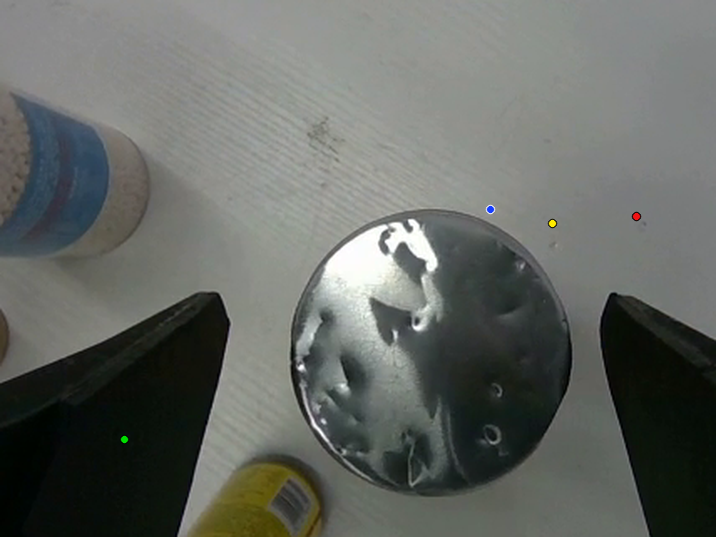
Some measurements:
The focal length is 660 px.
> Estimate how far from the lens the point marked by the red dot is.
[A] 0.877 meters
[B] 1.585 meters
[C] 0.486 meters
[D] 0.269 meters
[D] 0.269 meters
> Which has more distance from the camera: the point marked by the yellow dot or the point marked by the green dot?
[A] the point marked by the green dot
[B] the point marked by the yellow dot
[B] the point marked by the yellow dot
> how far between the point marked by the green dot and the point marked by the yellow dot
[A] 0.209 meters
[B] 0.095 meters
[A] 0.209 meters
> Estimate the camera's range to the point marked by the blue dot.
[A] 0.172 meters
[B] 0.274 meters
[B] 0.274 meters
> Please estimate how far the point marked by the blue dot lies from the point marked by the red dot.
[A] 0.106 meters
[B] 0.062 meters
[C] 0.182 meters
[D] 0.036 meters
[B] 0.062 meters
